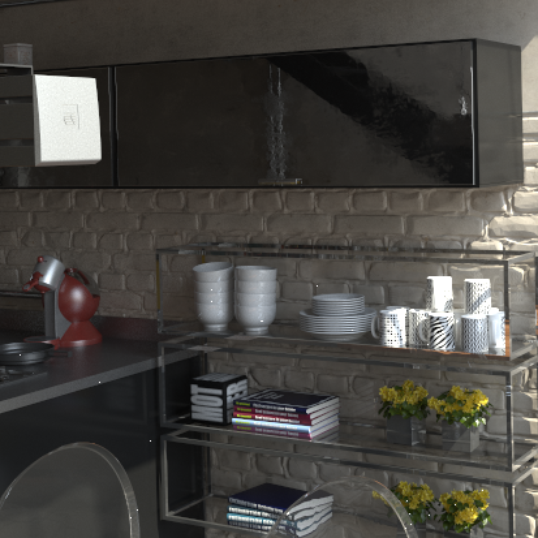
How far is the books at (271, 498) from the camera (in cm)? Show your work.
Opposite edges: (228, 501), (305, 491)
True size ≈ 26.0 cm
Size in the image = √((305 - 228)² + (501 - 491)²) = 78 px
Focal length ≈ 1150 px
Depth = focal length × true size / size in the image = 1150 × 26.0 / 78 = 383.3 cm
